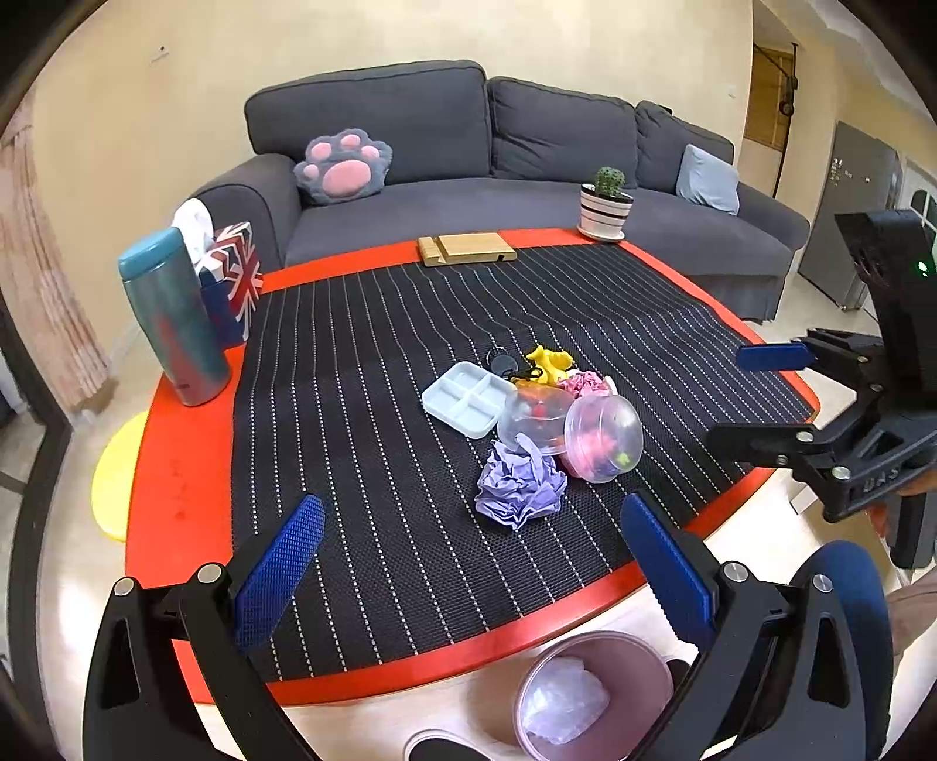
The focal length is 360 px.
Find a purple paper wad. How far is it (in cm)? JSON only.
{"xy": [522, 484], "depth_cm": 19.5}
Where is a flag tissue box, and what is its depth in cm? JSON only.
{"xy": [229, 270], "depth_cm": 29.1}
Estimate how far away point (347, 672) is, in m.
0.14
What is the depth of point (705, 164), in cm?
107.6
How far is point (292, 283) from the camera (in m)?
0.42
